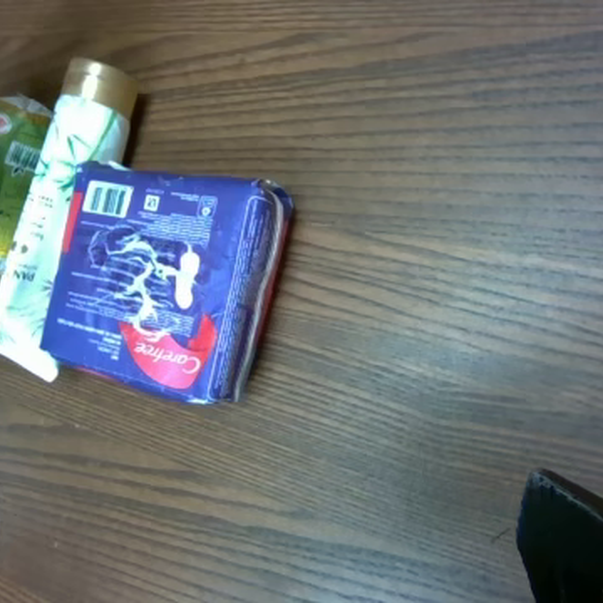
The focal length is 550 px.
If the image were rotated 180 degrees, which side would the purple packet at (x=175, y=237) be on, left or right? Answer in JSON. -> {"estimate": "right"}
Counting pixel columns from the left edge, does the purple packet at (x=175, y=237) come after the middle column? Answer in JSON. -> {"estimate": "no"}
